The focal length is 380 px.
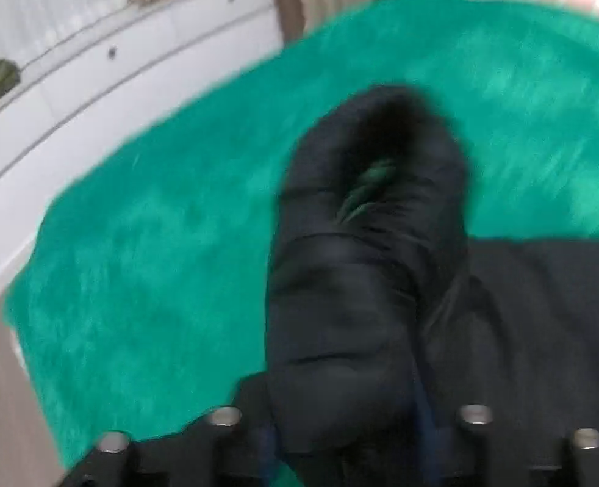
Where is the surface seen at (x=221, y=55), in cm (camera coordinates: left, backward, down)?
(37.2, -153.8, -84.5)

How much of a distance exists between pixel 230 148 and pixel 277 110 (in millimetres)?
84

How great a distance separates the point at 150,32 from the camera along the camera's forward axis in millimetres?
1249

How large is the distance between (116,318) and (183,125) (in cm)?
29.3

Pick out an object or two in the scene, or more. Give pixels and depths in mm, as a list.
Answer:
- low white sill (41, 99): 1084 mm

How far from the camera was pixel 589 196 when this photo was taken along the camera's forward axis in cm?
24.7

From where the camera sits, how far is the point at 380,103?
0.113m

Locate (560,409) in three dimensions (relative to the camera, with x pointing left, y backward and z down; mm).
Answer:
(-125, -139, 82)

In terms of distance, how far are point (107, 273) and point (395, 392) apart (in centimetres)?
29.2

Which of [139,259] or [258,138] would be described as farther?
[258,138]

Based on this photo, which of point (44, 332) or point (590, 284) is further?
point (44, 332)

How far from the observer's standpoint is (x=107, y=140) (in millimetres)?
1348

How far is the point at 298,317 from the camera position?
0.310ft

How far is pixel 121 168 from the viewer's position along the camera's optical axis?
430mm

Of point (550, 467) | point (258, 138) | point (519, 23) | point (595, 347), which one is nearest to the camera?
point (550, 467)

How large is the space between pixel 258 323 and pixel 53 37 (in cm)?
184.6

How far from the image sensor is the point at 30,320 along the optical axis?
28.8cm

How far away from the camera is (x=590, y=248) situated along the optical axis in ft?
0.623
